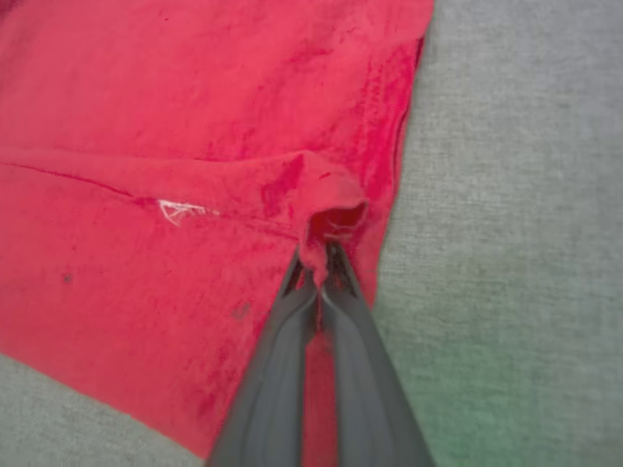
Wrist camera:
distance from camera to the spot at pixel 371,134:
0.114 meters.
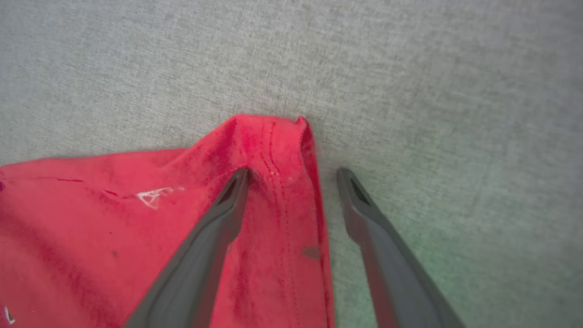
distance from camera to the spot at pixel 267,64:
0.097 meters.
